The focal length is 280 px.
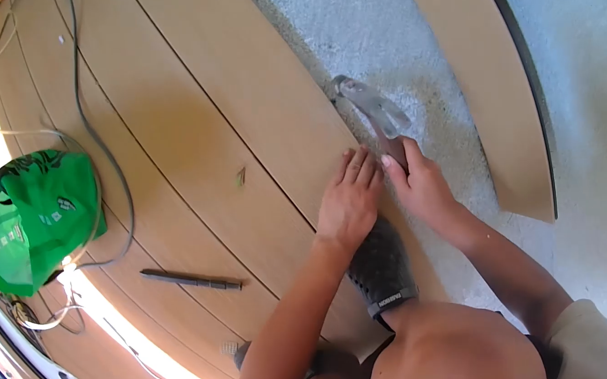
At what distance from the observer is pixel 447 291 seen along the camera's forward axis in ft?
1.910

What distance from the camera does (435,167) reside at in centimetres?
37.5

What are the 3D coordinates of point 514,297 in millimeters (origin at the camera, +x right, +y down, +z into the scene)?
(309, 153, 300)

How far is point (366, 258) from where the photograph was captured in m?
0.474

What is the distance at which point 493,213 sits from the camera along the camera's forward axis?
1.724 feet

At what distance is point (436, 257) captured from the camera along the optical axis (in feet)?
1.821

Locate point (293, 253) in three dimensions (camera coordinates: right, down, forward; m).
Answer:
(-0.020, 0.118, 0.512)

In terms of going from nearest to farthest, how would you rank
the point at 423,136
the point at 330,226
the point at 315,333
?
the point at 315,333, the point at 330,226, the point at 423,136

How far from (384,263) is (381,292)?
52 mm

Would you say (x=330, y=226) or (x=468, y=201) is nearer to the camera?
(x=330, y=226)

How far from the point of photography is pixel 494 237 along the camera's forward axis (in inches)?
13.26

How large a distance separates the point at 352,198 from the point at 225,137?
0.739 ft

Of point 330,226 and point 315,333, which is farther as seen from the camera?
point 330,226

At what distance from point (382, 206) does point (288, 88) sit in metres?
0.258

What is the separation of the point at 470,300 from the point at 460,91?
0.526 metres

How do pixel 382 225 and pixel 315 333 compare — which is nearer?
pixel 315 333

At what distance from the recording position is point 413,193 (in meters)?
0.369

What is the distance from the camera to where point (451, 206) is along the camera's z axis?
1.202 ft

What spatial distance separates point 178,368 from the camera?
592 millimetres

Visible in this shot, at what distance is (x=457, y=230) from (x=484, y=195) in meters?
0.244

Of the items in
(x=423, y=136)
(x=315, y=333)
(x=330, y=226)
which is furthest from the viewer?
(x=423, y=136)

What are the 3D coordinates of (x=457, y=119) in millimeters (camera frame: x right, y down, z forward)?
(288, -142, 466)

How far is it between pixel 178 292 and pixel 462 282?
0.667 m
